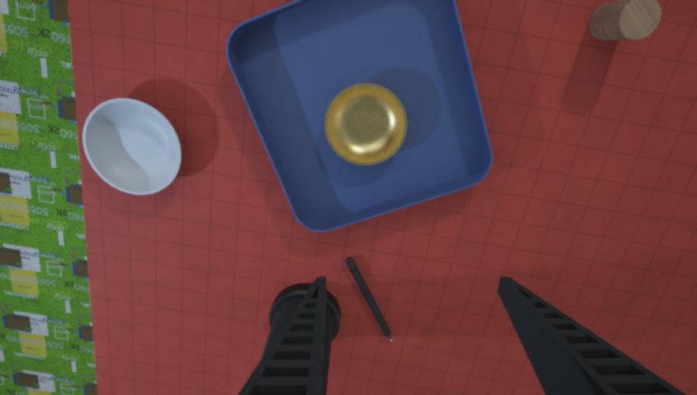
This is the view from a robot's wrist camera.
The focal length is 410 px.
| the pen seen at column 368, row 296 distance from viewpoint (inches) | 20.1 |
| point column 237, row 288 depth beyond the bowl seen at column 366, row 124 (inches) | 3.4 |
| the pen seen at column 368, row 296–the tray seen at column 343, row 53 distance (inches) | 11.2 |
| farther from viewpoint point column 25, row 197 vs point column 383, row 71 | point column 25, row 197 |
| farther of point column 70, row 327 and the cylinder seen at column 625, row 20 | point column 70, row 327 |
| sensor-to-tray seen at column 343, row 53 distance (inches) | 16.5 |
